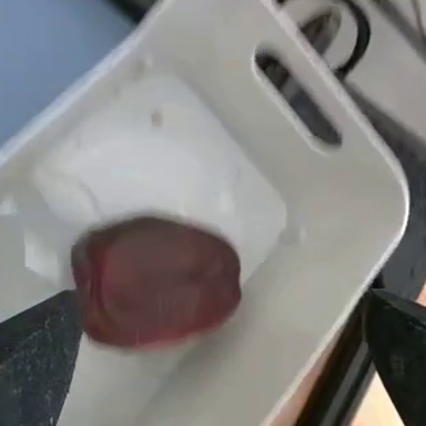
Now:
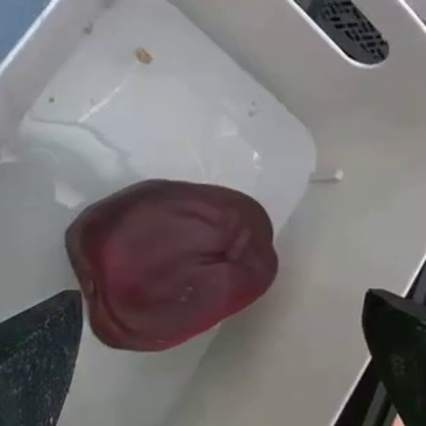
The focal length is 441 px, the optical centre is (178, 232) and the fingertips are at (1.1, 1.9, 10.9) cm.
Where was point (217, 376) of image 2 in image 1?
[184, 386]
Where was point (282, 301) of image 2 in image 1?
[244, 330]
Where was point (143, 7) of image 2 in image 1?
[162, 83]
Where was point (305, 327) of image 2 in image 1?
[259, 349]
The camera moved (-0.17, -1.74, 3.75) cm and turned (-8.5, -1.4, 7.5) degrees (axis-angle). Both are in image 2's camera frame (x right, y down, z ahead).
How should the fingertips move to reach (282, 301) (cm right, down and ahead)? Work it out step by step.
In image 1: (244, 330)
Lens distortion: small
With the camera's turn undone = (244, 330) rotated by (8.5, 1.4, -7.5) degrees = (261, 254)
Shift in y = 254 − 301 = -47 px
Pixels from centre = 254 − 232 = 22 px
Depth = (focal length × move down − pixels from centre × move ahead) / shift = (441 × (-1.74) − 22 × 3.75) / (-47) = (-767.34 − 82.5) / (-47) = -849.84 / (-47) = 18.1 cm
Right of the camera = (x − centre x) × depth / focal length = (282 − 178) × 18.1 / 441 = 4.3 cm
Down from the camera = (y − centre y) × depth / focal length = (301 − 232) × 18.1 / 441 = 2.8 cm
From the fingertips = (right, down, depth) − fingertips = (4.3, 2.8, 18.1) − (1.1, 1.9, 10.9) = (3.2, 0.9, 7.2) cm
Between the fingers? no
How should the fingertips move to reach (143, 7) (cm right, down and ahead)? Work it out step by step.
In image 1: (162, 83)
Lens distortion: small
With the camera's turn undone = (162, 83) rotated by (8.5, 1.4, -7.5) degrees = (147, 9)
Shift in x = 147 − 143 = 4 px, too small to triangulate
Depth by eye ≈ 17.9 cm
Right of the camera = (x − centre x) × depth / focal length = (143 − 178) × 17.9 / 441 = -1.4 cm
Down from the camera = (y − centre y) × depth / focal length = (7 − 232) × 17.9 / 441 = -9.1 cm
From the fingertips = (right, down, depth) − fingertips = (-1.4, -9.1, 17.9) − (1.1, 1.9, 10.9) = (-2.5, -11.0, 7.0) cm
Between the fingers? no
